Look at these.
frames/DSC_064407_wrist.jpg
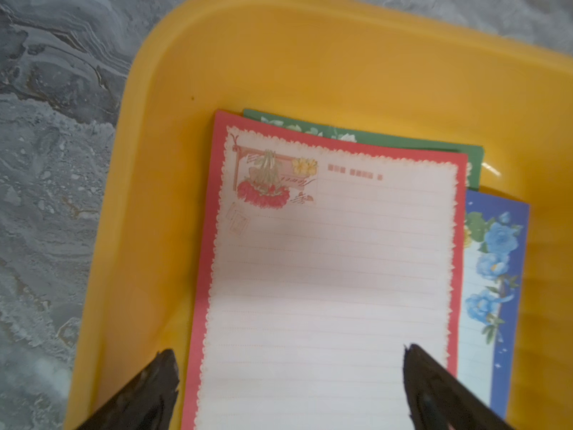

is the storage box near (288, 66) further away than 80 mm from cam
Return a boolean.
True
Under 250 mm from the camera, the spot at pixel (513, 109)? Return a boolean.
True
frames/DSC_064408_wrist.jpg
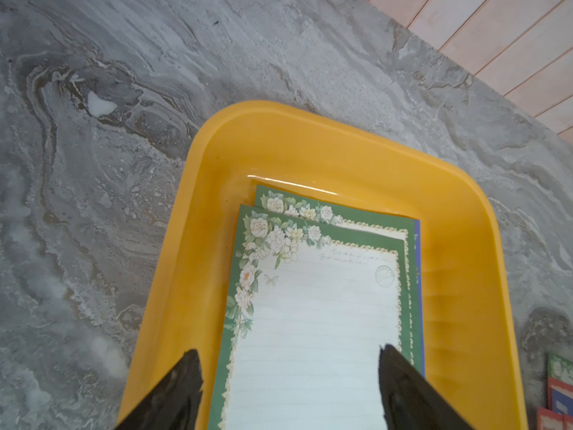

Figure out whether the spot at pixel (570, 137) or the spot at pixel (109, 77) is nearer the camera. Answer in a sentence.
Between the spot at pixel (109, 77) and the spot at pixel (570, 137), the lens is nearest to the spot at pixel (109, 77).
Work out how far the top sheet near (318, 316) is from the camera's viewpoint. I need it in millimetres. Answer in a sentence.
The camera depth at the top sheet near (318, 316) is 196 mm.
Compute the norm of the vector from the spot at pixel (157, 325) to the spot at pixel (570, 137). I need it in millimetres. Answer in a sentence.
From the spot at pixel (157, 325) to the spot at pixel (570, 137) it is 673 mm.
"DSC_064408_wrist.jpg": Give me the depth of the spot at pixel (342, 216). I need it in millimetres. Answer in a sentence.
The distance from the camera to the spot at pixel (342, 216) is 224 mm.
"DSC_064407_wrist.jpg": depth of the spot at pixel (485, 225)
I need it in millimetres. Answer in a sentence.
Relative to the camera, the spot at pixel (485, 225) sits at a depth of 161 mm.
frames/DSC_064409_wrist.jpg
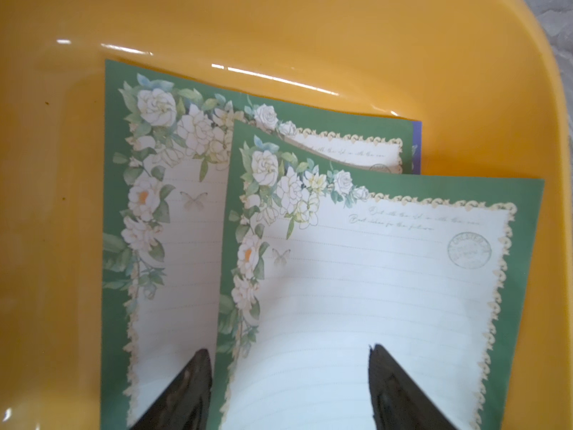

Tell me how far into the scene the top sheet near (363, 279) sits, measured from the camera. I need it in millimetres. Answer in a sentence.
Looking through the camera, the top sheet near (363, 279) is about 134 mm away.
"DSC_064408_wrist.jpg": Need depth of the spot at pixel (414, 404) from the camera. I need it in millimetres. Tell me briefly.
The depth of the spot at pixel (414, 404) is 66 mm.
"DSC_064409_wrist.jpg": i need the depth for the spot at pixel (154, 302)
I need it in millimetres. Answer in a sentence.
From the look of it, the spot at pixel (154, 302) is 108 mm from the camera.
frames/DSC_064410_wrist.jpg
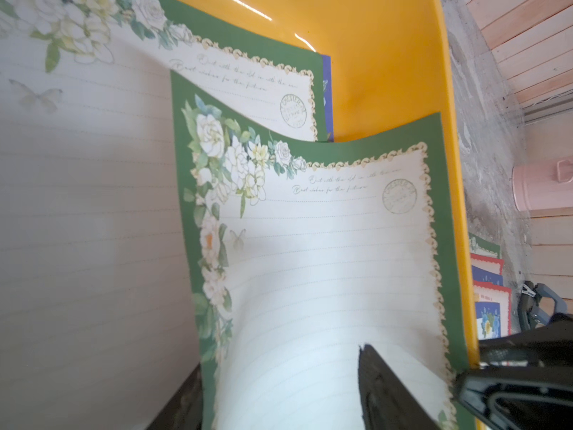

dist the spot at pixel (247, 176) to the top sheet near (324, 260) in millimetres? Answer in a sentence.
Going straight from the spot at pixel (247, 176) to the top sheet near (324, 260) covers 63 mm.
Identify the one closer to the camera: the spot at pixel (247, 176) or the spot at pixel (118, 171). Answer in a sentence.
In the depth comparison of the spot at pixel (247, 176) and the spot at pixel (118, 171), the closer one is the spot at pixel (118, 171).
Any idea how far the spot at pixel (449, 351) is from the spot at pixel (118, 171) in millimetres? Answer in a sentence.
distance from the spot at pixel (449, 351) to the spot at pixel (118, 171) is roughly 163 mm
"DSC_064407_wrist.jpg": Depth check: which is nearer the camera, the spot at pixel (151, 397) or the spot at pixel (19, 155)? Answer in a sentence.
From the camera's viewpoint, the closer of the spot at pixel (151, 397) and the spot at pixel (19, 155) is the spot at pixel (151, 397).
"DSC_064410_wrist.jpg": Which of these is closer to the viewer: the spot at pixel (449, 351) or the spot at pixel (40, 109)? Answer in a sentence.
Between the spot at pixel (40, 109) and the spot at pixel (449, 351), the nearer to the camera turns out to be the spot at pixel (40, 109).
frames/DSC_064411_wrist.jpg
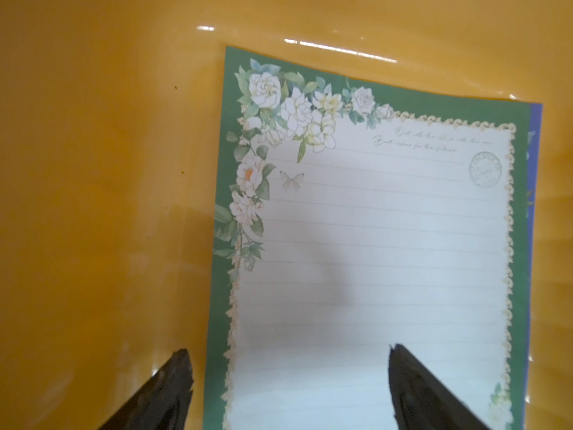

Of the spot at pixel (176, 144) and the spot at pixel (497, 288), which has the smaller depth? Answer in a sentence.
When the spot at pixel (176, 144) and the spot at pixel (497, 288) are compared by distance to the camera, the closer is the spot at pixel (176, 144).
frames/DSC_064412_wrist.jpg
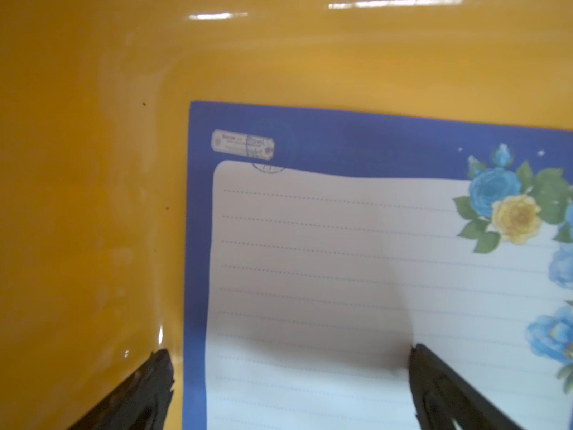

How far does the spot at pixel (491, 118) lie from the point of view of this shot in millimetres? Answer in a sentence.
The distance between the lens and the spot at pixel (491, 118) is 79 mm.
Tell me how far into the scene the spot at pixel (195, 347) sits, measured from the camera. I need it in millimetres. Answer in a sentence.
The camera depth at the spot at pixel (195, 347) is 101 mm.
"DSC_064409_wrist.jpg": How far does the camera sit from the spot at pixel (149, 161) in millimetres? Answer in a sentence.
Along the camera's viewing axis, the spot at pixel (149, 161) is 110 mm out.
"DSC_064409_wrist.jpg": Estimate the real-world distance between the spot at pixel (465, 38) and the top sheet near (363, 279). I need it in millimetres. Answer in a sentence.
Measured point to point, the spot at pixel (465, 38) and the top sheet near (363, 279) are 118 mm apart.
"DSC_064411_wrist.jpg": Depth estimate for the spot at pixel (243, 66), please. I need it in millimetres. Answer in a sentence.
Measured from the camera, the spot at pixel (243, 66) is 111 mm away.
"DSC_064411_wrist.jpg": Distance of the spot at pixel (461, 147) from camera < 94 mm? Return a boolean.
False
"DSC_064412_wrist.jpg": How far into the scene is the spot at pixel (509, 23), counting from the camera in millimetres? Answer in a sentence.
The spot at pixel (509, 23) is at a depth of 74 mm.
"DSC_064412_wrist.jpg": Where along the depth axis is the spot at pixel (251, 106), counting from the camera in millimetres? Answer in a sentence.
In camera coordinates, the spot at pixel (251, 106) has a depth of 87 mm.
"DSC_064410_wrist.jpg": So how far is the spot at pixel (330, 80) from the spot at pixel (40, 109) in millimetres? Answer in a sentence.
Going straight from the spot at pixel (330, 80) to the spot at pixel (40, 109) covers 137 mm.
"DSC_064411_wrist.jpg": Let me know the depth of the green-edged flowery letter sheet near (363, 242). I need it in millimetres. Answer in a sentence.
The green-edged flowery letter sheet near (363, 242) appears at a camera distance of 116 mm.
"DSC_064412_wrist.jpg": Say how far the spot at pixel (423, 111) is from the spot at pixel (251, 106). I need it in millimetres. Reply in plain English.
Straight-line distance, the spot at pixel (423, 111) to the spot at pixel (251, 106): 59 mm.
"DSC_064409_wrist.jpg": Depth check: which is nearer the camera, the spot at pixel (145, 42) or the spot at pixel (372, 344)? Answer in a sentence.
In the depth comparison of the spot at pixel (145, 42) and the spot at pixel (372, 344), the closer one is the spot at pixel (145, 42).
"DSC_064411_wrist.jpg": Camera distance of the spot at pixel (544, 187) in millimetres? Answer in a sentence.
Looking through the camera, the spot at pixel (544, 187) is about 130 mm away.
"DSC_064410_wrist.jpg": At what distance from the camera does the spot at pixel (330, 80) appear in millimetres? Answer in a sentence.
The picture puts the spot at pixel (330, 80) at a depth of 151 mm.
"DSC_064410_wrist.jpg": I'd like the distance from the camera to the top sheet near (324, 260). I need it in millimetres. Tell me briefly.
The top sheet near (324, 260) sits 140 mm from the camera.
